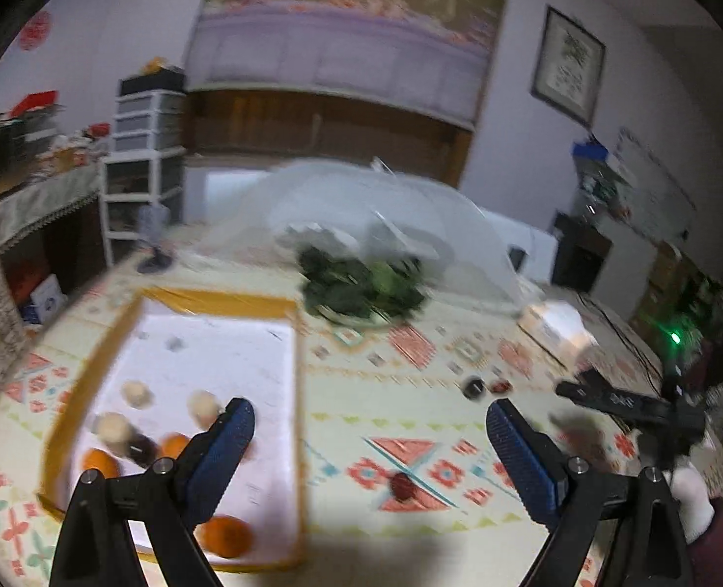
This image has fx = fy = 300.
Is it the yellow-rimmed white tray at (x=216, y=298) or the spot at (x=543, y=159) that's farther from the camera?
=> spot at (x=543, y=159)
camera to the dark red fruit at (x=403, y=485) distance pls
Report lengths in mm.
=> 217
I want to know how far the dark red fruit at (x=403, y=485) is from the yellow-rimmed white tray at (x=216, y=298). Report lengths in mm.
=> 316
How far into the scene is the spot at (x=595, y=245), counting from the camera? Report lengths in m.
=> 1.340
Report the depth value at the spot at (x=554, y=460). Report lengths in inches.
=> 2.5
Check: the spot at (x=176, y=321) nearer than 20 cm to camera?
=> No
